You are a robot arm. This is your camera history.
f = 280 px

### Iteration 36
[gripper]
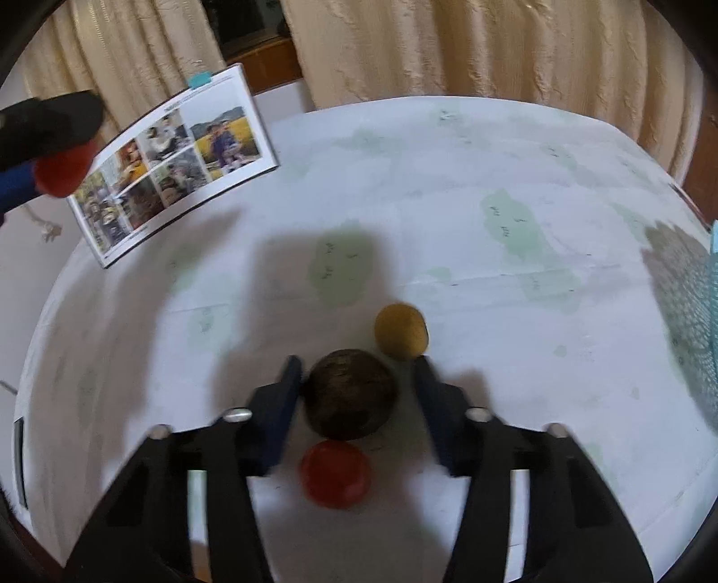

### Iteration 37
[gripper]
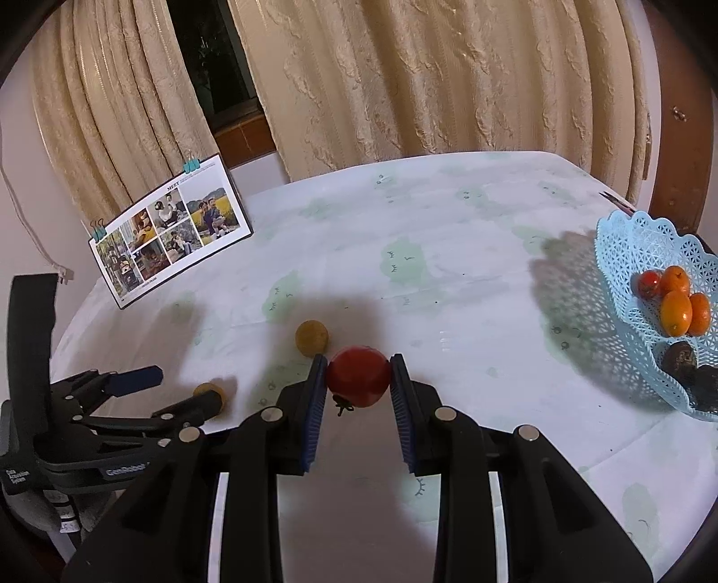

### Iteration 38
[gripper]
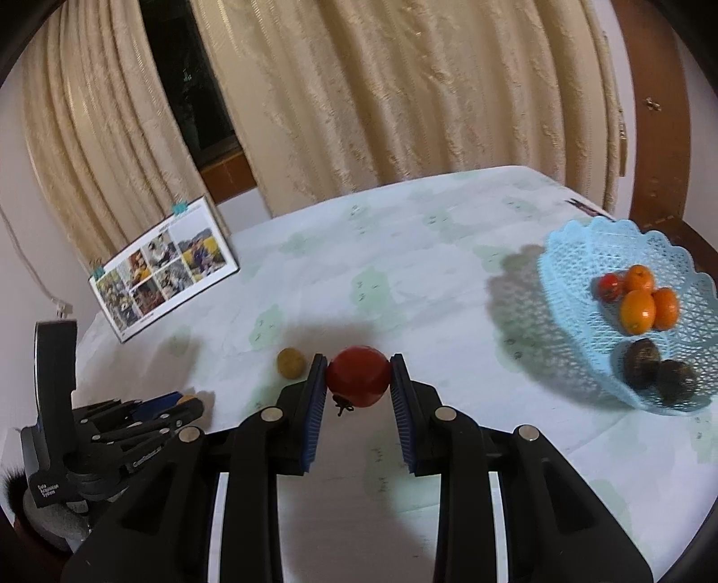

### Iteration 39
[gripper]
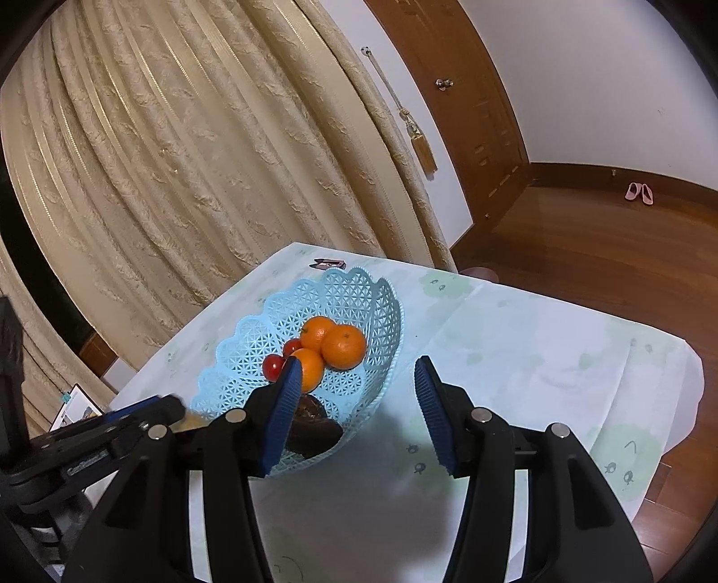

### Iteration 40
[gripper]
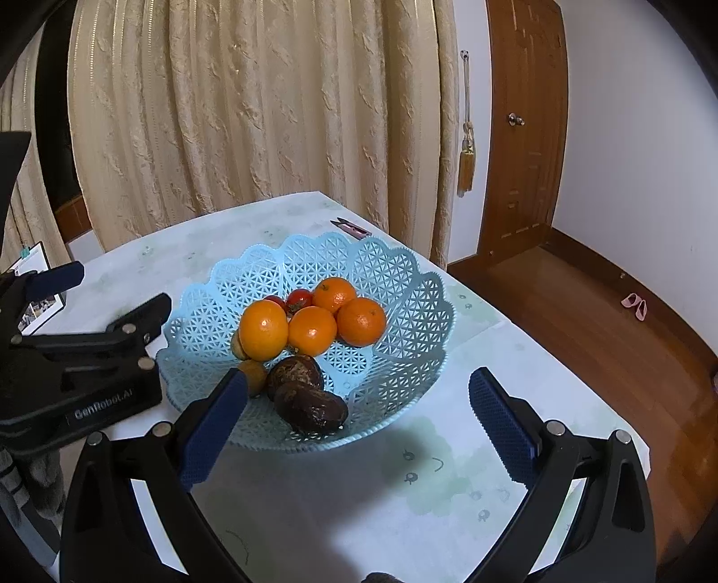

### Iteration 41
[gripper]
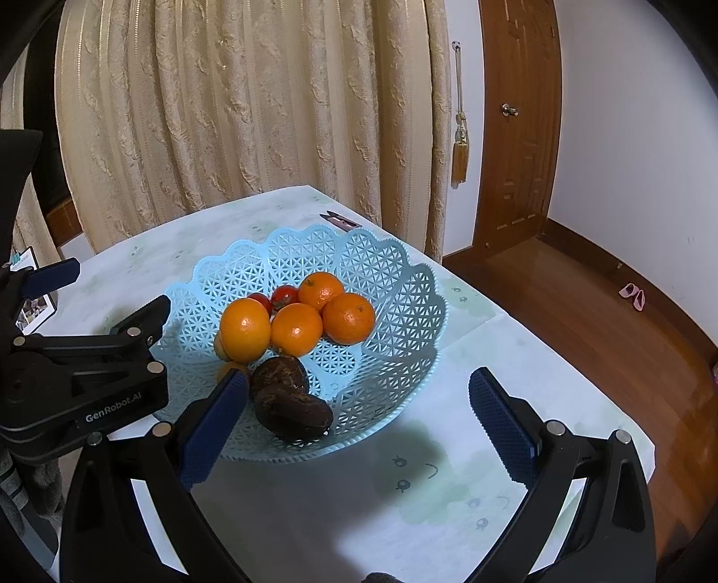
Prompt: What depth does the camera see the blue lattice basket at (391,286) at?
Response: 21.8 cm

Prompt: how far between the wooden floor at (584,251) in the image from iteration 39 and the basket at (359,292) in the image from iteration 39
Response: 145.5 cm

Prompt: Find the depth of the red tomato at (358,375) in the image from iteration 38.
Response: 10.9 cm

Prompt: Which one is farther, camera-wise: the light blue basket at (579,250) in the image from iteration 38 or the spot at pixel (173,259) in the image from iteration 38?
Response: The spot at pixel (173,259) in the image from iteration 38

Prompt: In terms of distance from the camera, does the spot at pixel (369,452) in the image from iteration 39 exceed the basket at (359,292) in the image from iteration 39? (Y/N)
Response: N

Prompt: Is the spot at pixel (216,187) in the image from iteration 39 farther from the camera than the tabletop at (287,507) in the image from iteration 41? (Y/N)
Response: Y

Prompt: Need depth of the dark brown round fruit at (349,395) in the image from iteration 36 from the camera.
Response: 10.2 cm

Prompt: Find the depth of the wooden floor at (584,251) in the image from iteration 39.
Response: 106.7 cm

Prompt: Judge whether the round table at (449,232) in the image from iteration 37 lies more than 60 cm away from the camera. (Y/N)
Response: N

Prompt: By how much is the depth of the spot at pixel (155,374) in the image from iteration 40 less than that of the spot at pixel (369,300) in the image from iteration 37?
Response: 15.4 cm

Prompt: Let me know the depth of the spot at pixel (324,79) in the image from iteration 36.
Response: 43.4 cm

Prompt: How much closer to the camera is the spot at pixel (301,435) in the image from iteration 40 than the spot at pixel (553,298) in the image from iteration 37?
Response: 4.8 cm

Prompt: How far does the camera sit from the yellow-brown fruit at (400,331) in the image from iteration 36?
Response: 11.9 cm

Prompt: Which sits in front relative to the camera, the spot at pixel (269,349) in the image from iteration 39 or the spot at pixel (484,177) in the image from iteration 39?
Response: The spot at pixel (269,349) in the image from iteration 39

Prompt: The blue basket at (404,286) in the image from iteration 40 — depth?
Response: 23.0 cm

